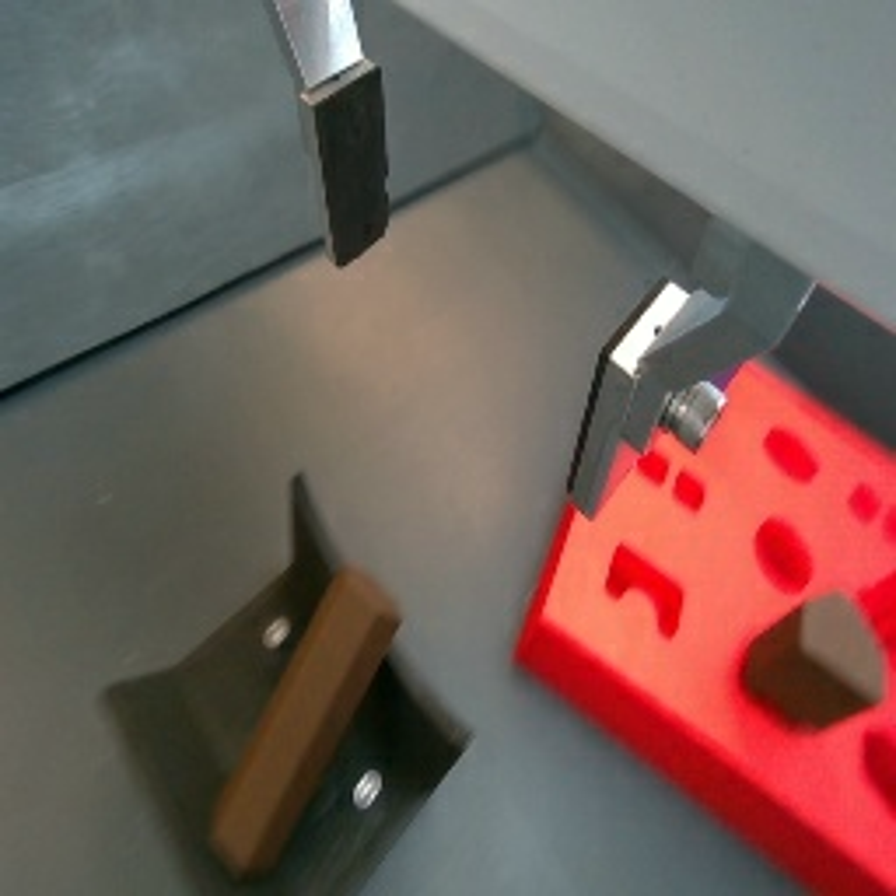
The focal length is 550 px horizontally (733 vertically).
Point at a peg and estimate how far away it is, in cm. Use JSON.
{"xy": [302, 729], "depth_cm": 22.3}
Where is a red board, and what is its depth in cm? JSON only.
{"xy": [698, 631], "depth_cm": 29.5}
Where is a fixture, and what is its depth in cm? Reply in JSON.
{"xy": [197, 719], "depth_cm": 26.5}
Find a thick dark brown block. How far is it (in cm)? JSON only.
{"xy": [824, 659], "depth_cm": 24.4}
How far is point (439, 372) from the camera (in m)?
0.41
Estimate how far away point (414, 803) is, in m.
0.27
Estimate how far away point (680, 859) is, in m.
0.29
